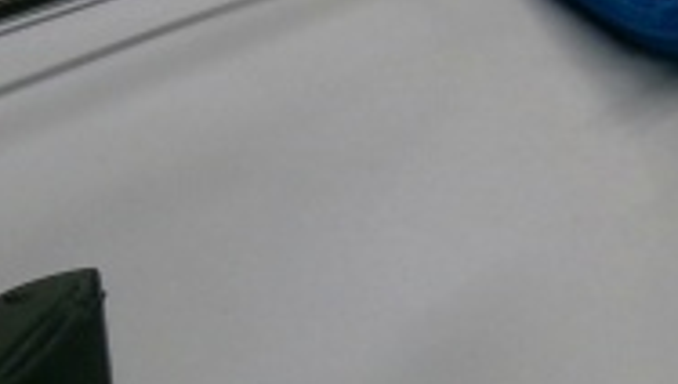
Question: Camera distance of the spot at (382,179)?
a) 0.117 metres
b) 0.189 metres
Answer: b)

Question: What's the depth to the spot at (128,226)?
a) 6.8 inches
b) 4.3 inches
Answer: a)

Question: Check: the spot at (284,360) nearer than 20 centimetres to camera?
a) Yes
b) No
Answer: a)

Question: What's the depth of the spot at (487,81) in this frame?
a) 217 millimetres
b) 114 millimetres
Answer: a)

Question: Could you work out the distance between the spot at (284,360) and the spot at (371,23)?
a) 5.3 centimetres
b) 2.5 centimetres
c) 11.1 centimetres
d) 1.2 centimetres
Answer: c)

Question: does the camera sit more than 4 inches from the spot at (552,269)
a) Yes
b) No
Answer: a)

